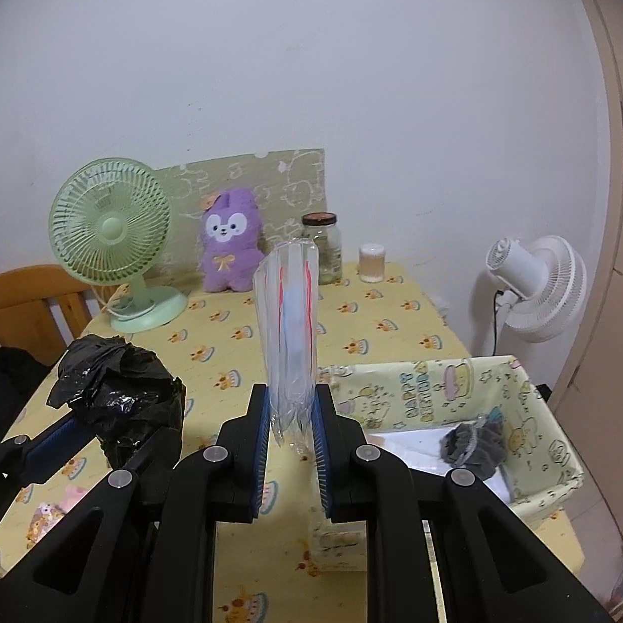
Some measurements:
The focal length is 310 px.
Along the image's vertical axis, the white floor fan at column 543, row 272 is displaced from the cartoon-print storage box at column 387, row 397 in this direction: up.
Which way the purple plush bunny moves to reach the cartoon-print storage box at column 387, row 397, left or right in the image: right.
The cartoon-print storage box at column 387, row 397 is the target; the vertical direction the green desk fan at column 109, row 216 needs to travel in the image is down.
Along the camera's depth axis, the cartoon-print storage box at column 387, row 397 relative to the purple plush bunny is closer.
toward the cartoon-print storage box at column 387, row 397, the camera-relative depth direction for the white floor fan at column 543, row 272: closer
